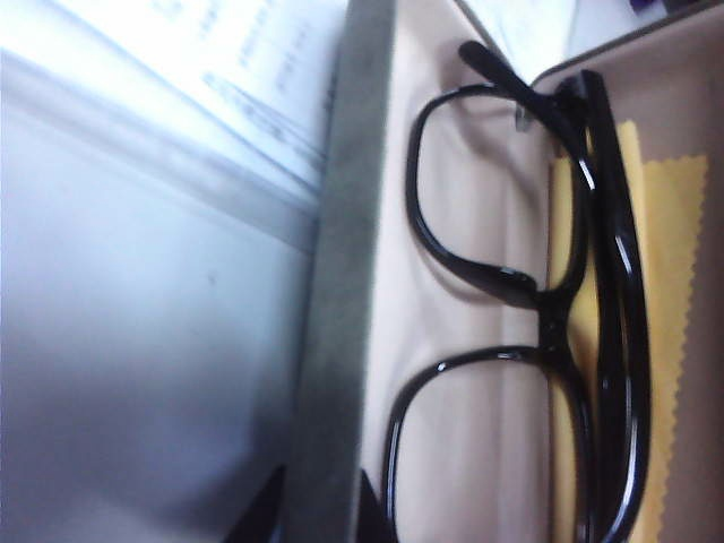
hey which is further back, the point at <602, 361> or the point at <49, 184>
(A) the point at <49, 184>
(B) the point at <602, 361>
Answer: (B) the point at <602, 361>
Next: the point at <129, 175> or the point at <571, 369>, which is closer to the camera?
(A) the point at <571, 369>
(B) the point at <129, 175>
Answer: (B) the point at <129, 175>
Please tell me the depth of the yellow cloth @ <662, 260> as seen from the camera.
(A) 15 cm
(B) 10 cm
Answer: (A) 15 cm
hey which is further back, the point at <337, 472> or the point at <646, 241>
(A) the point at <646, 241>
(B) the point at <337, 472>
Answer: (A) the point at <646, 241>
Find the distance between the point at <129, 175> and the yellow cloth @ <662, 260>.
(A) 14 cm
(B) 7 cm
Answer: (A) 14 cm
